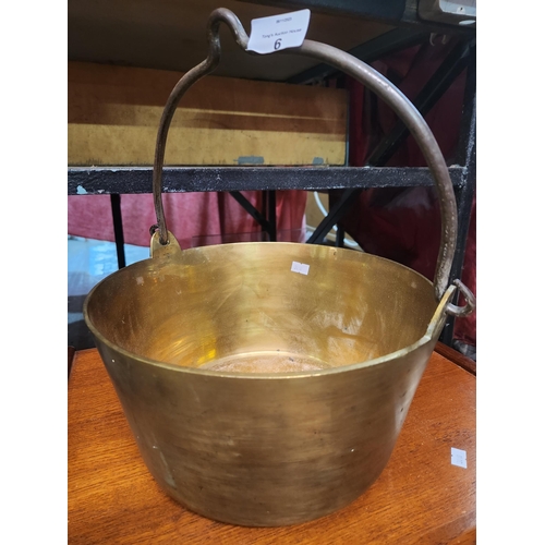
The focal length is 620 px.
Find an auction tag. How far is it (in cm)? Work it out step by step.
Position in the image: (278, 32)
Endpoints: (247, 44), (310, 20)
Size in the image = √((310 − 247)² + (44 − 20)²) = 67 px
True size ≈ 5.4 cm
Distance = focal length × true size ÷ size in the image = 620 × 5.4 ÷ 67 = 50.0 cm
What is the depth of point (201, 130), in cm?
91.4
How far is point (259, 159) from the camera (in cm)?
97.2
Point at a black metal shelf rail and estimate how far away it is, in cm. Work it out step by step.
Position in the image: (247, 179)
Endpoints: (68, 182), (463, 176)
Size in the image = √((463 − 68)² + (182 − 176)²) = 395 px
True size ≈ 45.6 cm
Distance = focal length × true size ÷ size in the image = 620 × 45.6 ÷ 395 = 71.6 cm
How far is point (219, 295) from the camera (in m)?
0.811
